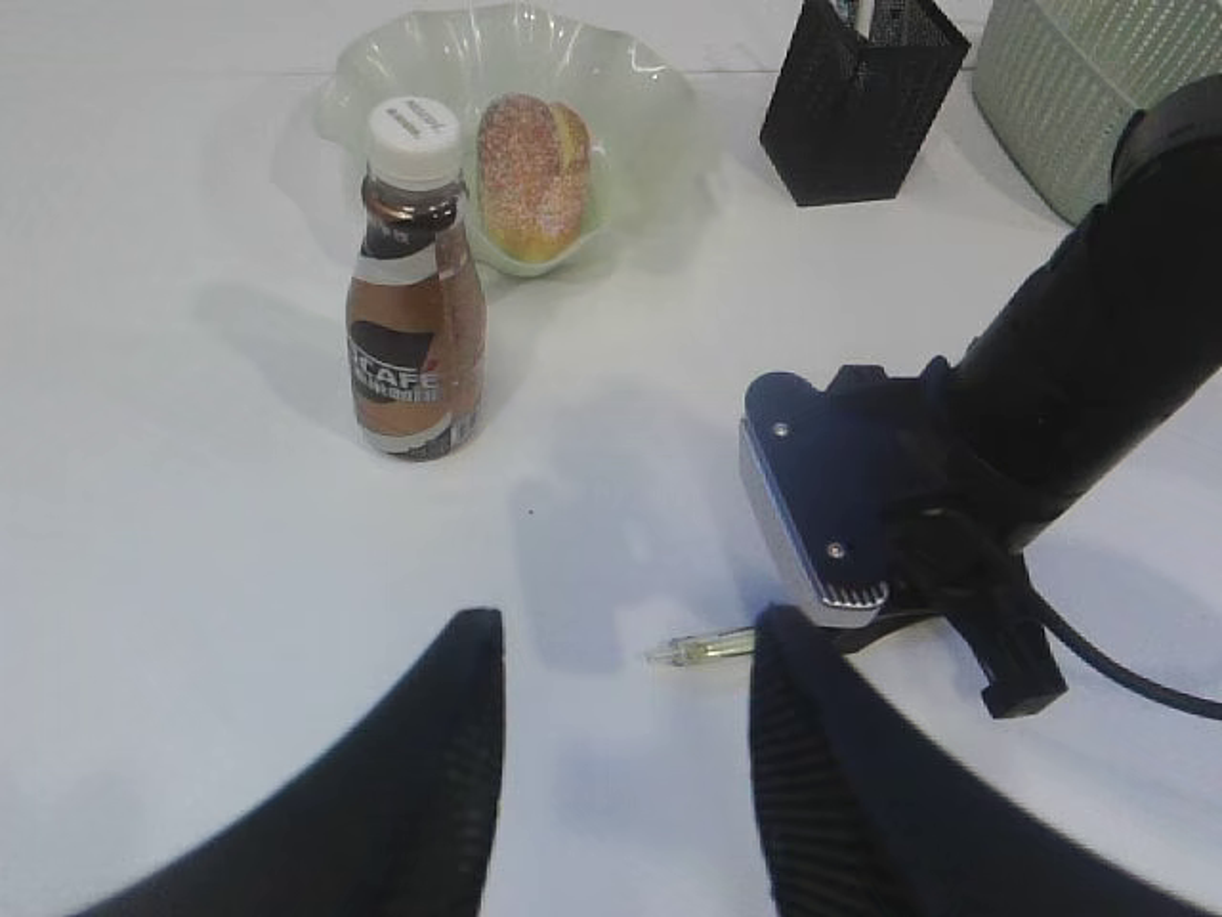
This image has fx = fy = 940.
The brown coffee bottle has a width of 48 mm.
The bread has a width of 58 mm.
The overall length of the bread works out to 90 mm.
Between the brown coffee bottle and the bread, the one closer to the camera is the brown coffee bottle.
